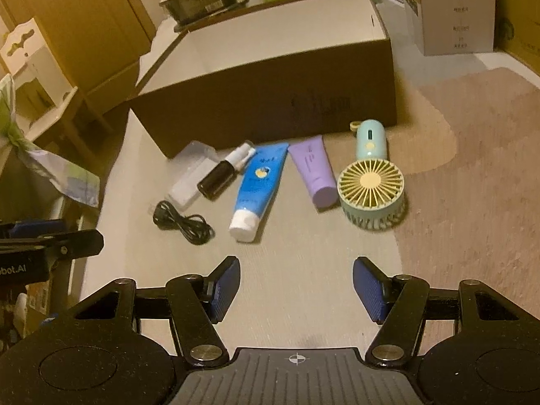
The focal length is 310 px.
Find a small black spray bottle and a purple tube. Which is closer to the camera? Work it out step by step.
Small black spray bottle: at (223, 175), depth ≈ 36.9 cm
Purple tube: at (315, 171), depth ≈ 31.6 cm
Comparison: 31.6 < 36.9
Closer to the camera: purple tube
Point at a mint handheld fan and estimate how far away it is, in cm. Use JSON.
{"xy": [371, 187], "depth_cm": 27.8}
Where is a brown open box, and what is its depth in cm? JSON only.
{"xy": [265, 97], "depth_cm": 34.8}
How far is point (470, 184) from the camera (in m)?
0.29
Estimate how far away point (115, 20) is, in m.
1.48
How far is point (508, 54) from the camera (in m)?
0.41
